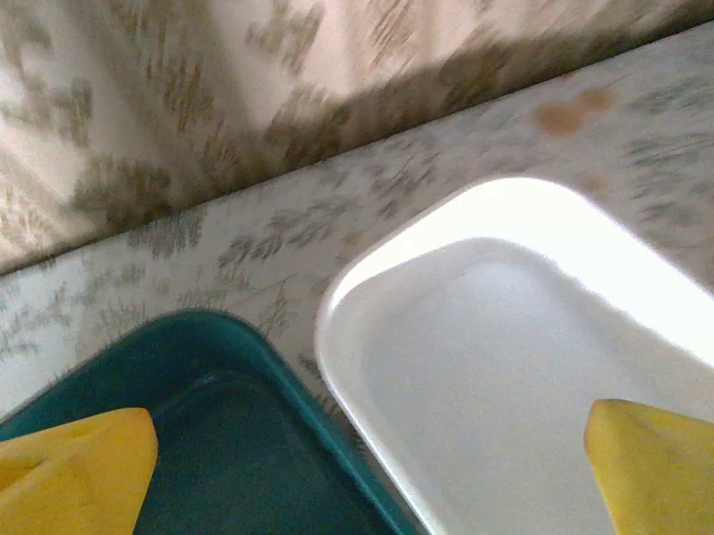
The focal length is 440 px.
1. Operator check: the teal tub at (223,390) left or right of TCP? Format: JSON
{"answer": "left"}
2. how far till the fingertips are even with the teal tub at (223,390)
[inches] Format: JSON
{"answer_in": 4.9}
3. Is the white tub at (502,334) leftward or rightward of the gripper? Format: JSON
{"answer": "right"}
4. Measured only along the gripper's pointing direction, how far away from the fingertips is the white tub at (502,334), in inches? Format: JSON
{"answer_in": 5.7}
